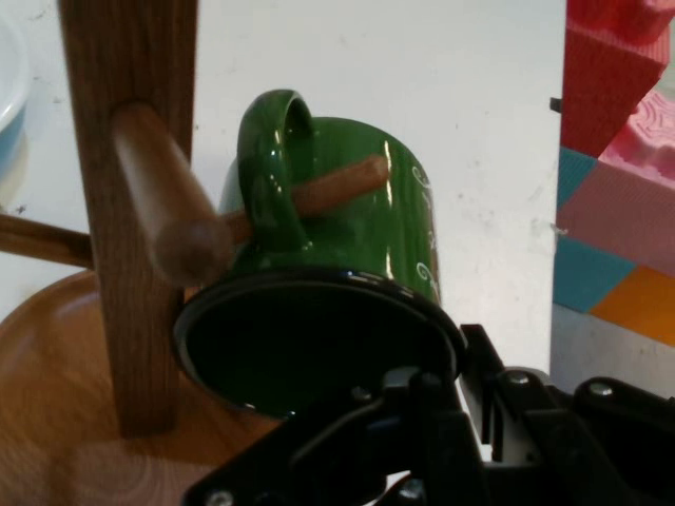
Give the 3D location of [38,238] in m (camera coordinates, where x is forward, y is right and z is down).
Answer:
(0.169, -0.079, -0.004)

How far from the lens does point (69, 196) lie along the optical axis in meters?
0.353

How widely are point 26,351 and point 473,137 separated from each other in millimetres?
317

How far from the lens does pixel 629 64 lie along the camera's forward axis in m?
0.764

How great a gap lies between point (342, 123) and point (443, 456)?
0.430 feet

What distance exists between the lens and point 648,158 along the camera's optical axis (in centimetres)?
89.0

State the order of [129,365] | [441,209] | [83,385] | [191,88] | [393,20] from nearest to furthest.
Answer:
[191,88], [129,365], [83,385], [441,209], [393,20]

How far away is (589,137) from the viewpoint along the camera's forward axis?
2.817ft

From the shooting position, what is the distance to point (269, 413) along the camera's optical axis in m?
0.215

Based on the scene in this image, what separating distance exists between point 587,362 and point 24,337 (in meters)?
1.026

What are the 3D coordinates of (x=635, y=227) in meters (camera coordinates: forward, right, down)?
(0.970, 0.448, -0.038)

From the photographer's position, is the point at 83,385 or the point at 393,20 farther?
the point at 393,20

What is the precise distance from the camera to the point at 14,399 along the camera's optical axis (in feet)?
0.916

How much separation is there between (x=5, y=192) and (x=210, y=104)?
0.447ft

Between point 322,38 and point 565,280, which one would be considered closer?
point 322,38

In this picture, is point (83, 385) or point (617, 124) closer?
point (83, 385)

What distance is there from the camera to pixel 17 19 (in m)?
0.422

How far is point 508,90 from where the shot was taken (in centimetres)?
49.9

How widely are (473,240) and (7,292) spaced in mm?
263

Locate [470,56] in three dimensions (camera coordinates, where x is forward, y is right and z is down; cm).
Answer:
(51.3, 10.6, -15.7)

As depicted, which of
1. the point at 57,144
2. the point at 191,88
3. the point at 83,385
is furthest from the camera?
the point at 57,144

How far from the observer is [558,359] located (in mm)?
1116

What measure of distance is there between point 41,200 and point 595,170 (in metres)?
0.763
